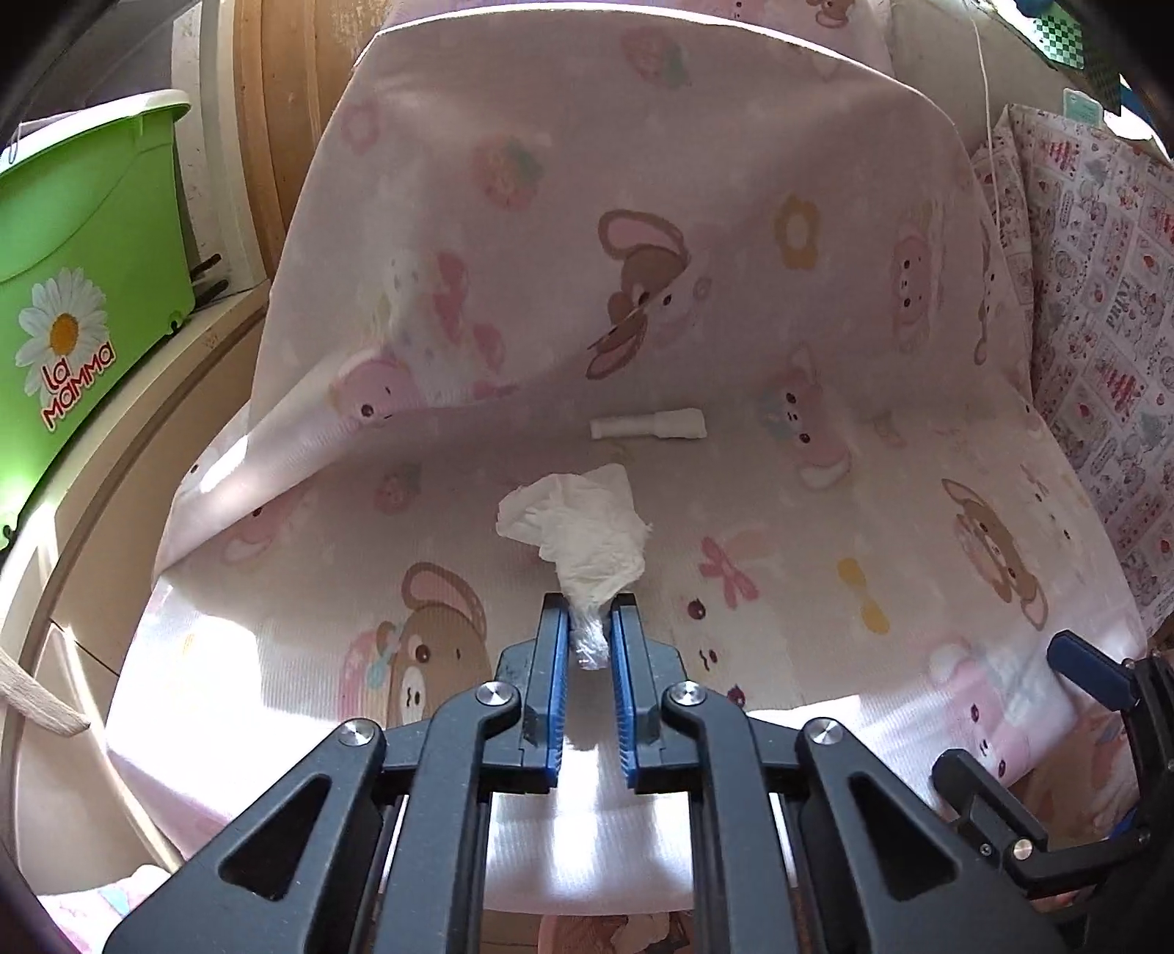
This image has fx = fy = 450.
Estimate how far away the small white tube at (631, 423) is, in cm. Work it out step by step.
Physical span ≈ 5.4 cm
Endpoints: (590, 423), (705, 423)
Span in the image = 705 - 590 = 115 px
Distance = focal length × physical span / span in the image = 450 × 5.4 / 115 = 21.1 cm
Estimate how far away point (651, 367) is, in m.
0.20
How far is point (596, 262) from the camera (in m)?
0.14
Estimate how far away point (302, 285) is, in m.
0.13
